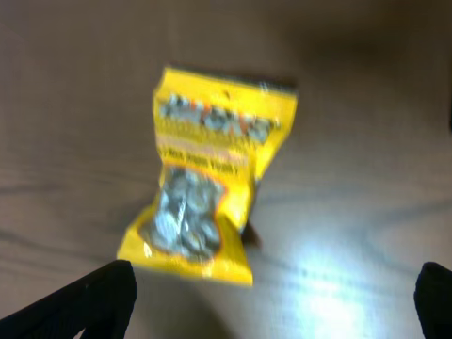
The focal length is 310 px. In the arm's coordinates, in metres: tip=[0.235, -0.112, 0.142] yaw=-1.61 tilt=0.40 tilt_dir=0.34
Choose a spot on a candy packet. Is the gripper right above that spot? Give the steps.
Candy packet: at (223, 117)
Where the gripper would land: (300, 196)
Gap right in the picture: about -0.055 m
Gap up in the picture: about 0.061 m
Picture right, in the arm's axes = (cos(yaw), sin(yaw)) = (cos(-1.61), sin(-1.61)) = (-0.039, -0.999)
Picture up, in the arm's axes = (-sin(yaw), cos(yaw)) = (0.999, -0.039)
Move = gap right * picture right + gap up * picture up = -0.055 * (-0.039, -0.999) + 0.061 * (0.999, -0.039) = (0.063, 0.053) m
Goal = tip + move = (0.235, -0.112) + (0.063, 0.053) = (0.298, -0.059) m
Length of the move = sqrt(0.063^2 + 0.053^2) = 0.082 m
Lined up (within 0.02 m)? 0.082 >= 0.02, so no
